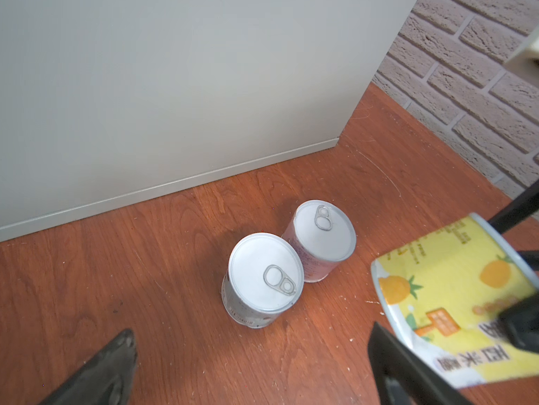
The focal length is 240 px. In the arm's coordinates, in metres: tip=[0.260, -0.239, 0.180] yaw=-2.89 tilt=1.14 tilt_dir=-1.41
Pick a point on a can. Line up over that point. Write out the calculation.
Can: pixel (262, 284)
Where the gripper would land: (217, 376)
Offset right in the picture ≈ 0.033 m
Offset up in the picture ≈ 0.063 m
Picture right, in the arm's axes = (cos(yaw), sin(yaw)) = (cos(-2.89), sin(-2.89)) = (-0.969, -0.249)
Picture up, in the arm's axes = (-sin(yaw), cos(yaw)) = (0.249, -0.969)
Move = offset right × picture right + offset up × picture up = 0.033 × (-0.969, -0.249) + 0.063 × (0.249, -0.969) = (-0.016, -0.069) m
New position = tip + move = (0.260, -0.239) + (-0.016, -0.069) = (0.244, -0.308) m
Length of the move = √((-0.016)² + (-0.069)²) = 0.071 m
Lined up before moving (within 0.02 m)? 0.071 ≥ 0.02, so no
